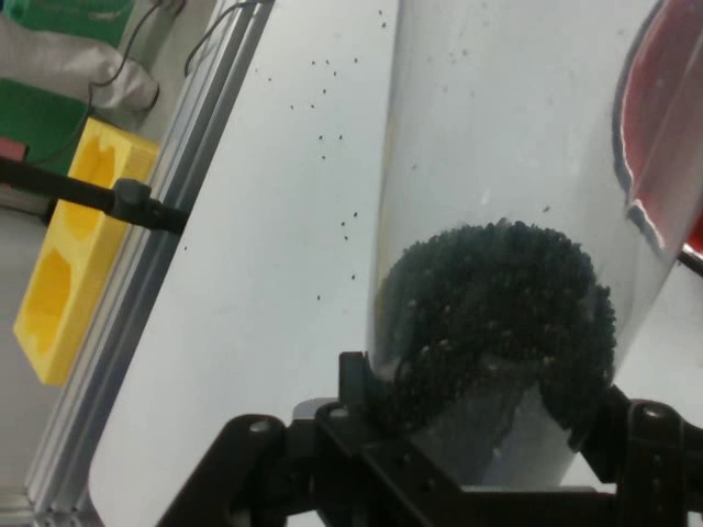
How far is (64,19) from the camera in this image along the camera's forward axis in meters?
1.97

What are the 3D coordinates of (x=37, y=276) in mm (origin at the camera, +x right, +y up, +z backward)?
(-394, -16, -844)

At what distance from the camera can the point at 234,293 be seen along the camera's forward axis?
0.52 meters

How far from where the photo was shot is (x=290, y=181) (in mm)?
497

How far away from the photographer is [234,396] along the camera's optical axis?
0.49m

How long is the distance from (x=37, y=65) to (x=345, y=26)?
59.30 inches

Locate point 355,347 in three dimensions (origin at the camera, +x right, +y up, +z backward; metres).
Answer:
(0.003, -0.052, -0.413)

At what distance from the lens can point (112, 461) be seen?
59.4 cm

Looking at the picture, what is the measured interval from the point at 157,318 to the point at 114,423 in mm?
105

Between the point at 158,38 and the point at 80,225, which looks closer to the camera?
the point at 80,225

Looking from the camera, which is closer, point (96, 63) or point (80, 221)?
point (80, 221)

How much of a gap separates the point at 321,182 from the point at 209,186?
14.8 cm

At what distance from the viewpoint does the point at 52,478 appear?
2.445 ft

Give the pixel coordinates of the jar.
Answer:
(517,220)

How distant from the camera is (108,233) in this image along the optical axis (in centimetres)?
75.1

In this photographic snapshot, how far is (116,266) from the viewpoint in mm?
752

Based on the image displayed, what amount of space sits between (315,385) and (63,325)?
439 mm

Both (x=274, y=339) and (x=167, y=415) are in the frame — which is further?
(x=167, y=415)
